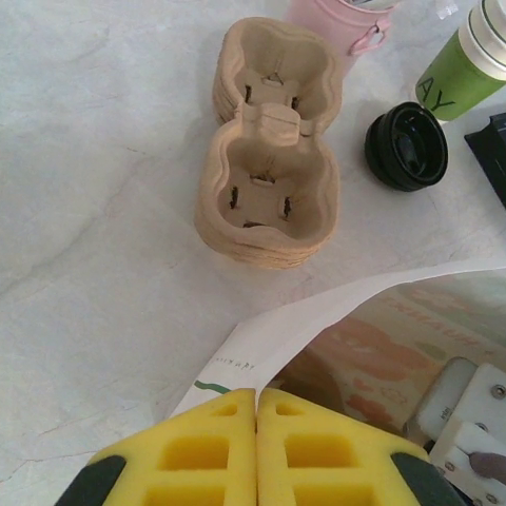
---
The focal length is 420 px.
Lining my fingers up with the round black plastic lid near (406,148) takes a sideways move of 6.5 in right.
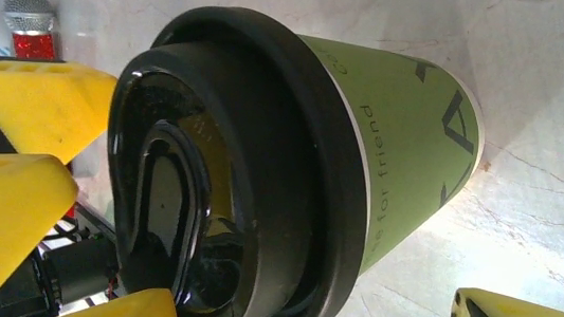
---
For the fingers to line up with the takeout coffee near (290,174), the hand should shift 0.2 in left.
